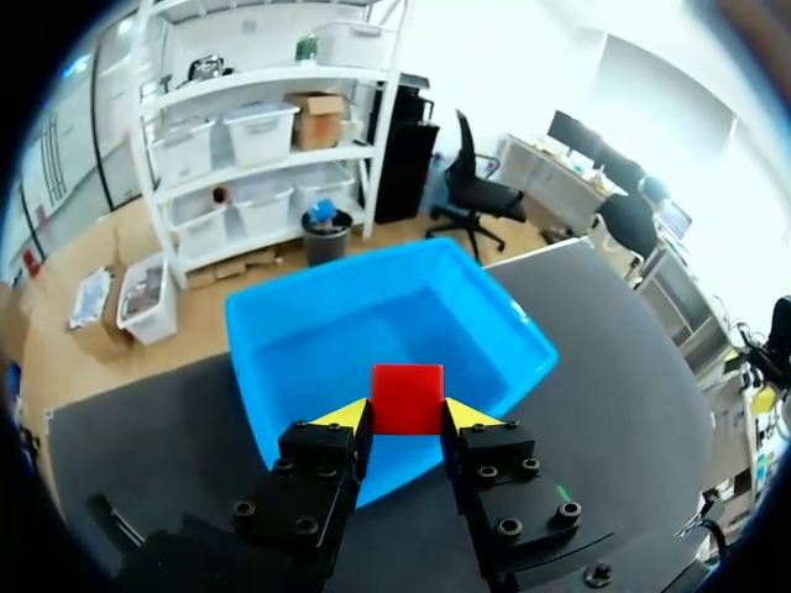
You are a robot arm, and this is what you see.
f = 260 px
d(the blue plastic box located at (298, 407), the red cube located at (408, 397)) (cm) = 13.3
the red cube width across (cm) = 3.2
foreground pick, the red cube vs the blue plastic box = red cube
